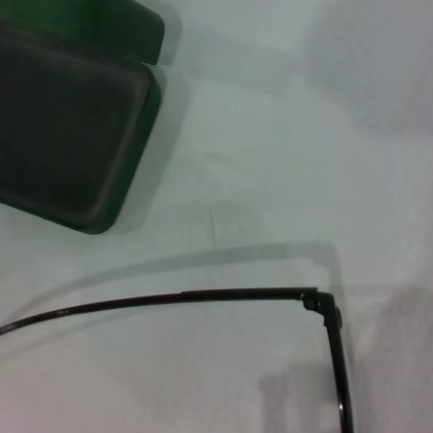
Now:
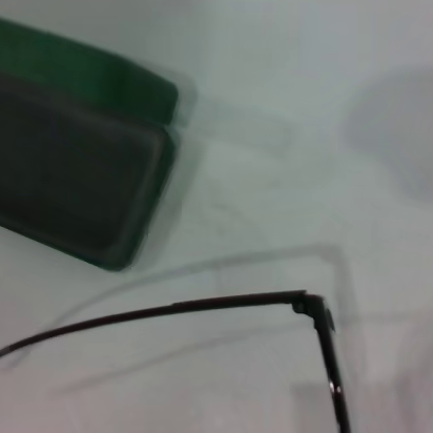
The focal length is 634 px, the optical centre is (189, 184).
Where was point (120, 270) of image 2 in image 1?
[102, 232]
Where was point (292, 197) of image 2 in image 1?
[296, 141]
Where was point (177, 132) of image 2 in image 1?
[162, 72]
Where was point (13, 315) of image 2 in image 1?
out of view
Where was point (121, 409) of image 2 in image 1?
[113, 384]
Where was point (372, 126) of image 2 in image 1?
[385, 56]
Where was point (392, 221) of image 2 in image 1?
[410, 164]
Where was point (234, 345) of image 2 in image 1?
[237, 309]
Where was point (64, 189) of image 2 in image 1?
[32, 143]
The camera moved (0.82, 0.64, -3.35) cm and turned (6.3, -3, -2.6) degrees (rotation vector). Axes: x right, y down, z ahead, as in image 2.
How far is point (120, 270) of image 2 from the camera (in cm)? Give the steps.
Same point in image 1: (102, 232)
Lens distortion: small
Without the rotation = (102, 232) rotated by (-6.3, 3, 2.6) degrees = (131, 299)
Disparity in y = 299 − 270 = 29 px
Pixels from centre = 299 − 184 = 115 px
Depth = (focal length × move down − pixels from centre × move ahead) ÷ disparity = (634 × 0.64 − 115 × (-3.35)) ÷ 29 = (405.76 − (-385.25)) ÷ 29 = 791.01 ÷ 29 = 27.3 cm
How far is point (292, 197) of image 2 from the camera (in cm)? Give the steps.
Same point in image 1: (296, 141)
Lens distortion: small
Without the rotation = (296, 141) rotated by (-6.3, 3, 2.6) degrees = (331, 216)
Disparity in x = 331 − 292 = 39 px
Pixels from centre = 331 − 189 = 142 px
Depth = (focal length × move right − pixels from centre × move ahead) ÷ disparity = (634 × 0.82 − 142 × (-3.35)) ÷ 39 = (519.88 − (-475.7)) ÷ 39 = 995.58 ÷ 39 = 25.5 cm
